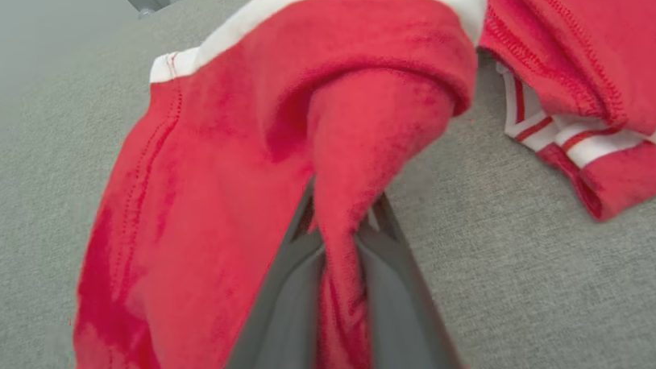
Along the depth axis, the spot at (413, 187) lies beyond the spot at (226, 227) by 0.06 m.
Along the depth axis, the spot at (50, 27) lies beyond the spot at (219, 252) by 0.56 m.
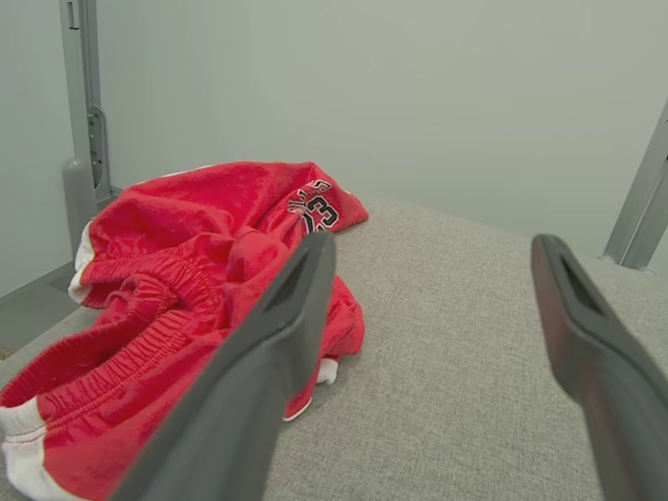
Along the depth axis, the spot at (363, 233) lies beyond the spot at (412, 460) by 0.20 m.
Along the depth axis, the spot at (452, 200) lies beyond the spot at (159, 391) by 0.58 m.
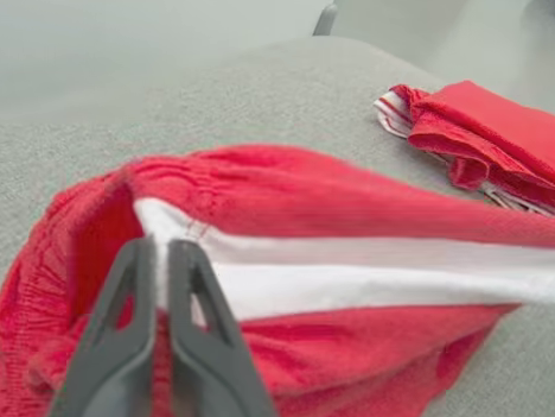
Along the depth axis, the spot at (490, 103) lies beyond the spot at (176, 87) by 0.12 m.
Along the depth axis, the spot at (528, 55) lies beyond the spot at (62, 25) by 1.69 m.
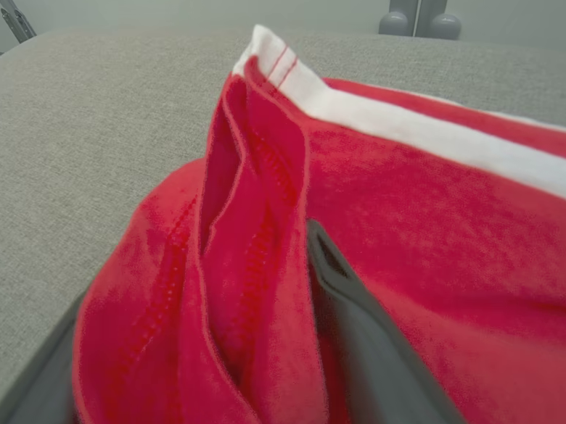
Along the depth axis, the spot at (91, 17) lies beyond the spot at (466, 48) by 0.51 m.
Along the depth axis, the spot at (238, 13) lies beyond the spot at (10, 256) by 0.45 m.
